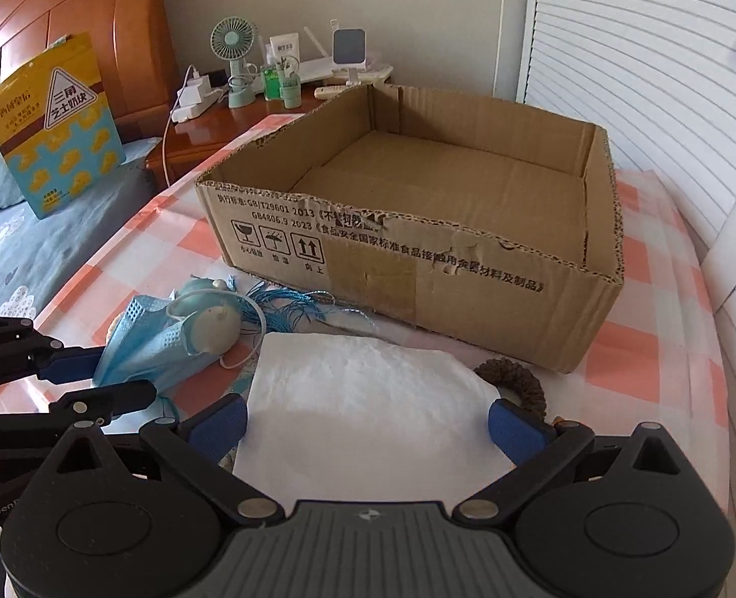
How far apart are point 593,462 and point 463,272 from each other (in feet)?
0.37

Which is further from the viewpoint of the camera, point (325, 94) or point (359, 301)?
point (325, 94)

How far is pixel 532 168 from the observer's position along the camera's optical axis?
0.34 metres

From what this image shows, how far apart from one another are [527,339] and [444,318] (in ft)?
0.16

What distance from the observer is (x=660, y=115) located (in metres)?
0.34

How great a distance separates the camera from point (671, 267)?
0.25m

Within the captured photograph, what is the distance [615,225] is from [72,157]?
832 mm

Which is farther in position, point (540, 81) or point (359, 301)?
point (540, 81)

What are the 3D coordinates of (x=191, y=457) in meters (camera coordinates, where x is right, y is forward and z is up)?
(-0.037, 0.068, -0.033)

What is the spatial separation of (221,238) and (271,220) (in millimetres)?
62

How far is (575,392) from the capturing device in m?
0.19

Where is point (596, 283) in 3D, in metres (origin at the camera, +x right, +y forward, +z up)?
(0.099, 0.142, 0.008)

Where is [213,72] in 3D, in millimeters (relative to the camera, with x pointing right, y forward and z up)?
(-374, 737, 553)

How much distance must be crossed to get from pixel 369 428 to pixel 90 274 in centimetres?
31.0

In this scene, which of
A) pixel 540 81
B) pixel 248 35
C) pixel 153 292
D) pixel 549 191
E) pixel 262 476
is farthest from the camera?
pixel 540 81

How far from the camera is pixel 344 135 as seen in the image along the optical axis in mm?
362

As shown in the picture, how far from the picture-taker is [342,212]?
0.606ft

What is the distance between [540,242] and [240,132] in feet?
1.86

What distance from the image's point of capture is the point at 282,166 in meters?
0.29

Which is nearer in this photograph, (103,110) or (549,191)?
(549,191)

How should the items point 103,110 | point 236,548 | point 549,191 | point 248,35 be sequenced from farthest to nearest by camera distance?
point 248,35 → point 103,110 → point 549,191 → point 236,548

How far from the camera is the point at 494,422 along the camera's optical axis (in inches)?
4.92

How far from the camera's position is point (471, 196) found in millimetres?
302
